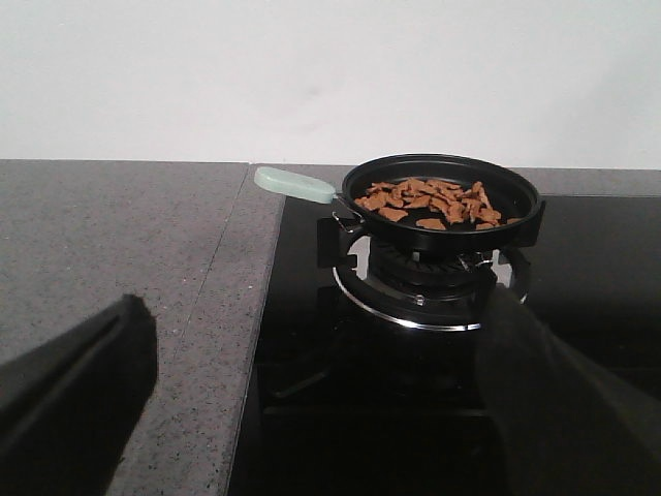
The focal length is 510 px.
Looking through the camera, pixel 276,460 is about 30.2 cm away.
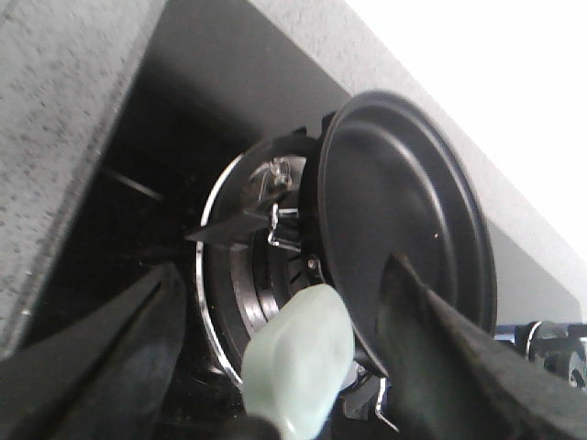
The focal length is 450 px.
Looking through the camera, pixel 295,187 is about 28.6 cm away.
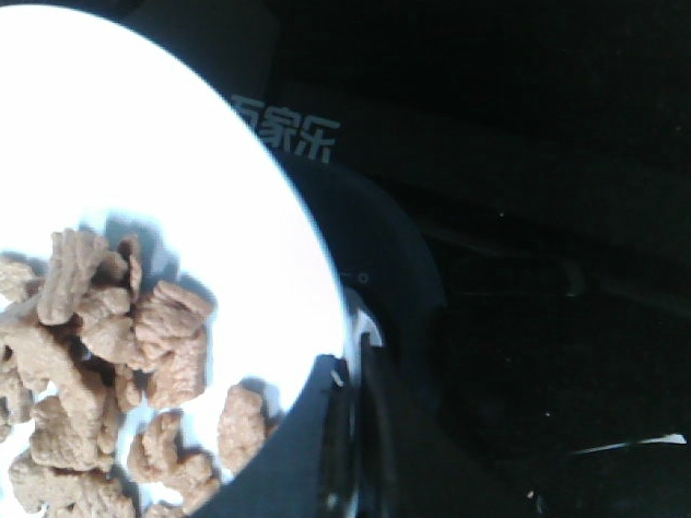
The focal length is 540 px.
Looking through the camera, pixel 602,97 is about 16.2 cm away.
